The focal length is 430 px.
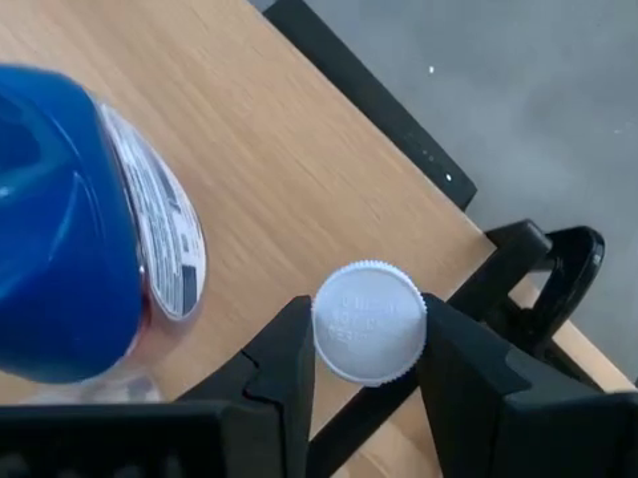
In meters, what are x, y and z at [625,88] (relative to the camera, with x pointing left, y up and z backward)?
(-0.913, 0.450, -1.259)

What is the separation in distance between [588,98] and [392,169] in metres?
1.378

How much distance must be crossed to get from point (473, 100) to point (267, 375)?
51.75 inches

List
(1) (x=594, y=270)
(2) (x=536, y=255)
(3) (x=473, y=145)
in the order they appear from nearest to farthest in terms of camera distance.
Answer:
1. (2) (x=536, y=255)
2. (1) (x=594, y=270)
3. (3) (x=473, y=145)

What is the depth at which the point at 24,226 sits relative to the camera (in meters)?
0.070

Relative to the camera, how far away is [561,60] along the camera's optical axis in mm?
1256

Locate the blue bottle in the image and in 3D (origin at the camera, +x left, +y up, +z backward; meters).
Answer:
(24, 227), at (0.048, 0.002, -0.070)

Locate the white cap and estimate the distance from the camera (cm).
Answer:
(371, 323), 9.4 cm

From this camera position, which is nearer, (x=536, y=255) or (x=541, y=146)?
(x=536, y=255)

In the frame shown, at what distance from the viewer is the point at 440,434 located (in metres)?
0.082

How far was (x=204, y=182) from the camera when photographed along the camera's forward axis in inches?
6.44

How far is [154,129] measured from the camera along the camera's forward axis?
0.542 feet

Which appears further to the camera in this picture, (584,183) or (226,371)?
(584,183)

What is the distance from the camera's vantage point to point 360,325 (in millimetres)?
94

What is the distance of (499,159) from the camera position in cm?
120.7

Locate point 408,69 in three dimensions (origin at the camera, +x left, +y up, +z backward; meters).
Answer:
(-0.258, 0.486, -1.229)

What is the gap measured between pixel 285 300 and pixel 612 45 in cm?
155.1

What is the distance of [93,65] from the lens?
16.8 cm

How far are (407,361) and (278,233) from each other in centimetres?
8.3
